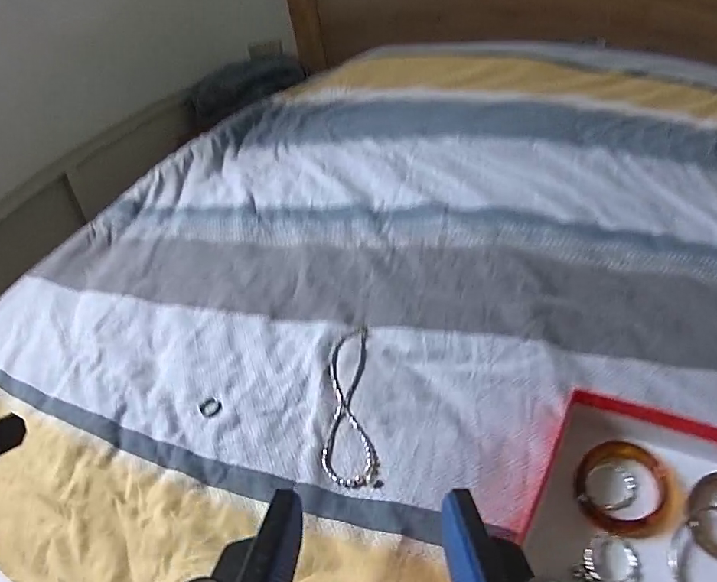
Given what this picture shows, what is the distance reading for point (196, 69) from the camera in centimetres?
185.5

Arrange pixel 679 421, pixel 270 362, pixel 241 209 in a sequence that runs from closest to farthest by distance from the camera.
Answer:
pixel 679 421
pixel 270 362
pixel 241 209

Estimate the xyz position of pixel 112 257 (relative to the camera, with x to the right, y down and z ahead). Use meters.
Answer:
(-0.418, -0.073, 0.729)

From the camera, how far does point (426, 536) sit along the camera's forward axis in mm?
278

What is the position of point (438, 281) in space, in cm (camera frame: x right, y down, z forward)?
(8.6, -1.2, 50.8)

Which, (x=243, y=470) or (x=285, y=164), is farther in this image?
(x=285, y=164)

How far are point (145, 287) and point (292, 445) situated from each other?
14.90 inches

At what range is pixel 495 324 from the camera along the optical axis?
0.433 metres

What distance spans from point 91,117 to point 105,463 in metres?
1.490

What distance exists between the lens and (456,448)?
334 millimetres

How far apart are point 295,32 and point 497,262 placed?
1.684 m

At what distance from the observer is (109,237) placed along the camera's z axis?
80.1 cm

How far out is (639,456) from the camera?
0.293 metres

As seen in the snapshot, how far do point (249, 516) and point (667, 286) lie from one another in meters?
0.486

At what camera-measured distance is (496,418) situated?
1.153 ft

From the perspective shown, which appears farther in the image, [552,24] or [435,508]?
[552,24]

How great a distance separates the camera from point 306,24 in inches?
67.24

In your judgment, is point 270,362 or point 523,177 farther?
point 523,177

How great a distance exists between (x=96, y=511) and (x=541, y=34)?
1794 mm

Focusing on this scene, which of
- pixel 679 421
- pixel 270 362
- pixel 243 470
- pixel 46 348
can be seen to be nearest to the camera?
pixel 679 421

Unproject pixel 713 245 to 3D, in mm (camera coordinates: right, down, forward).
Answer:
(475, -87, 505)

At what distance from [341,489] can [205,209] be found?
2.037 ft

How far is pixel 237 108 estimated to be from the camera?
176.9 cm
